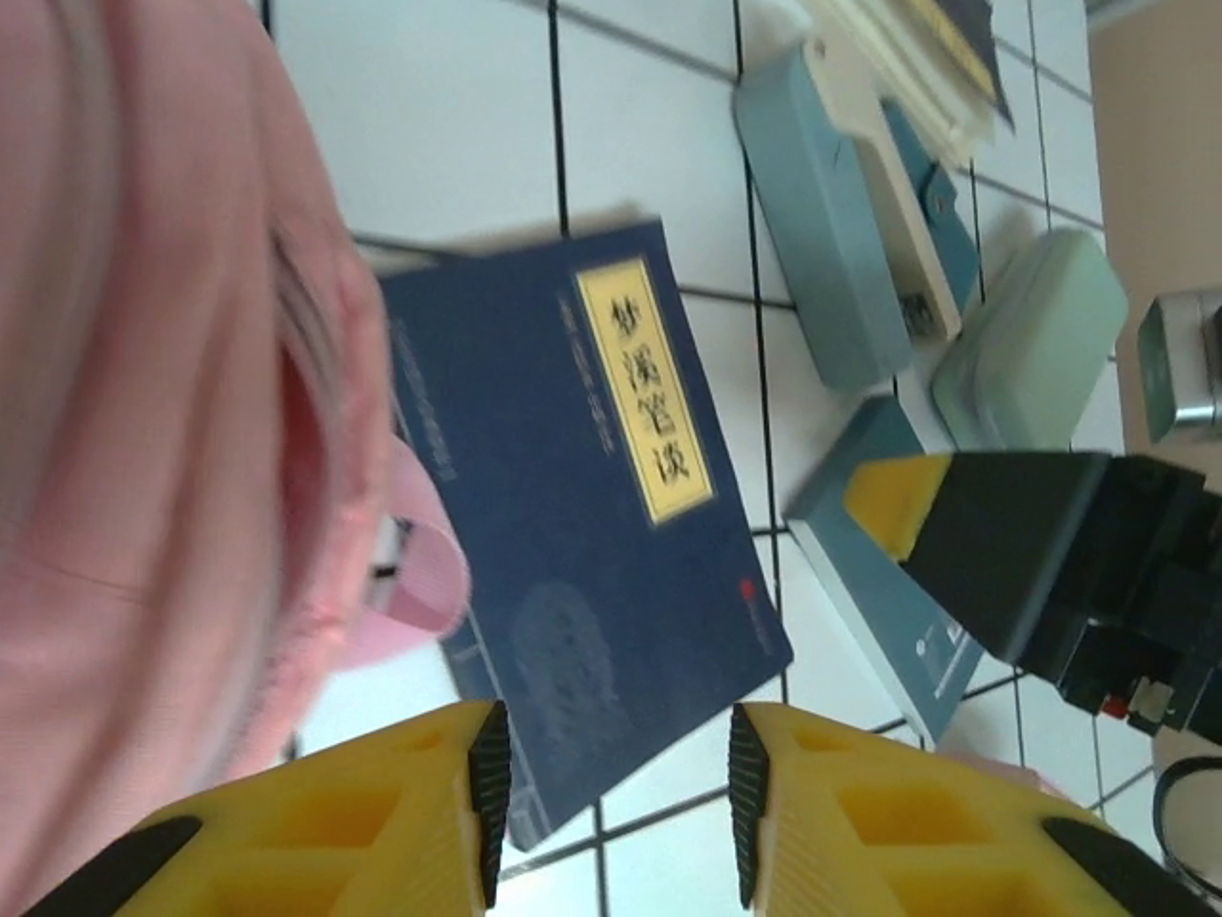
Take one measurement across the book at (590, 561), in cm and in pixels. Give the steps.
True size ≈ 17.9 cm
Opposite edges: (496, 252), (651, 758)
Size in the image = sqrt((651 - 496)^2 + (758 - 252)^2) = 529 px
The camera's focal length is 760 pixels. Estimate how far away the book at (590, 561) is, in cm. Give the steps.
Distance = focal length * true size / size in the image = 760 * 17.9 / 529 = 25.7 cm
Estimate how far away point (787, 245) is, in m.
0.333
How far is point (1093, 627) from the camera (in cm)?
20.4
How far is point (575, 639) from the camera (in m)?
0.249
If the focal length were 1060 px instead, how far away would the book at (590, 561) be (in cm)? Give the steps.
Distance = focal length * true size / size in the image = 1060 * 17.9 / 529 = 35.9 cm
